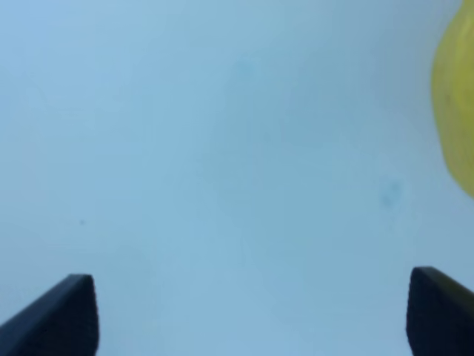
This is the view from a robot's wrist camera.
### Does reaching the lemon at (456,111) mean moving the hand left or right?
right

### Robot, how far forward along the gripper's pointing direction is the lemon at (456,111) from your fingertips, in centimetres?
10.1

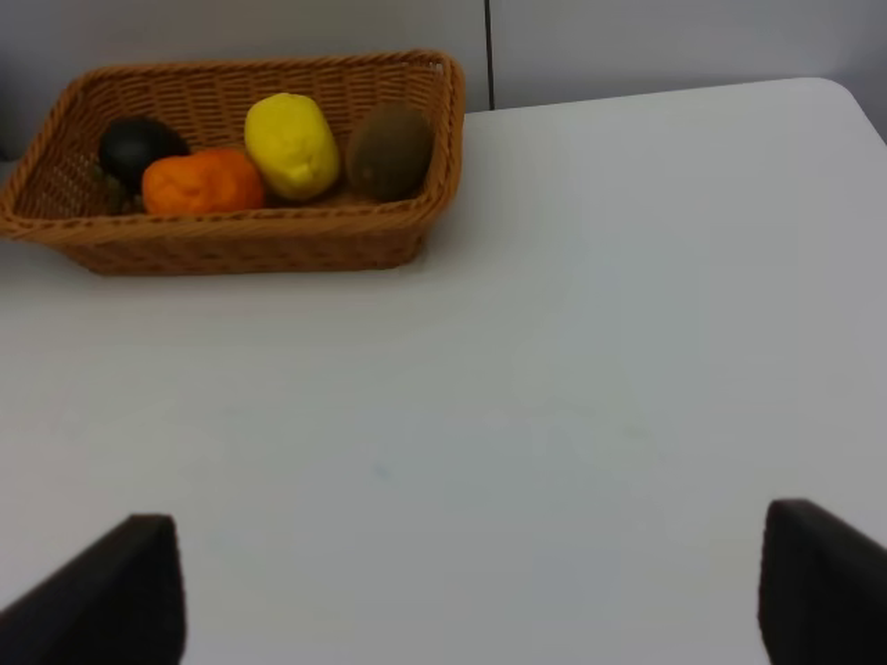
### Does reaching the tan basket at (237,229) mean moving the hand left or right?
left

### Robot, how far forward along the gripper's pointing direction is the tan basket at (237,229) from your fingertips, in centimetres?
37.7

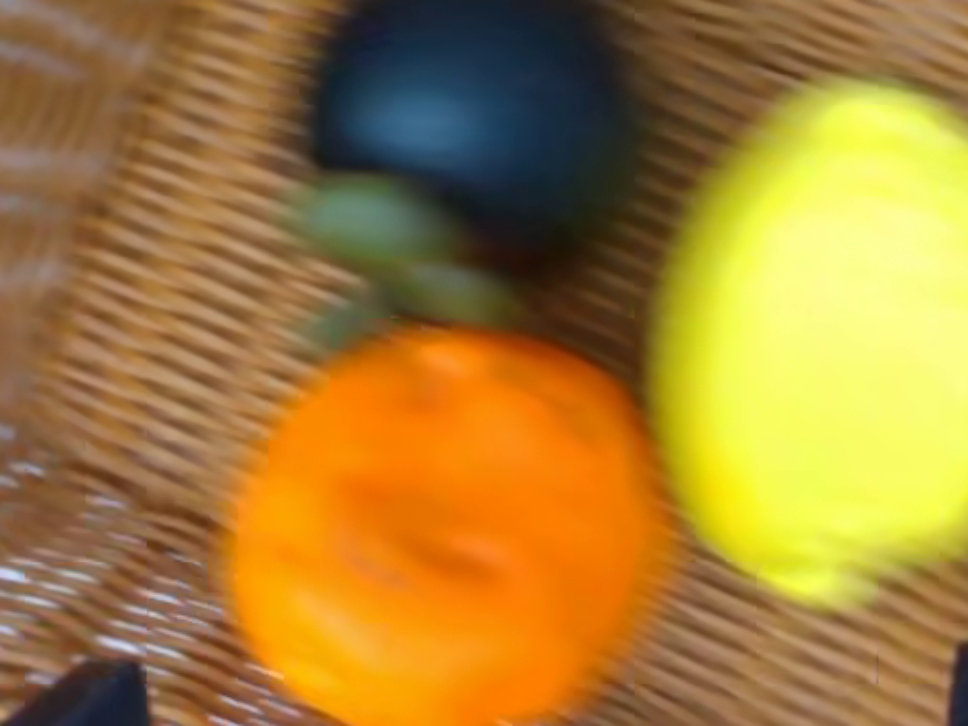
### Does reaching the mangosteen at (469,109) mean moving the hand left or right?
left

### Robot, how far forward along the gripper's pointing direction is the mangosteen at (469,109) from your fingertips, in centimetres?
9.6

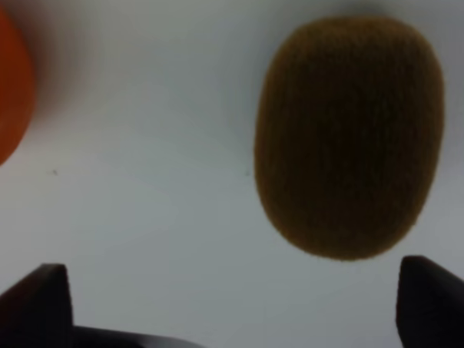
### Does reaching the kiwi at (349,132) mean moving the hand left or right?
right

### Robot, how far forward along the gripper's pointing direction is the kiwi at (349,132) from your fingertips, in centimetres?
2.7

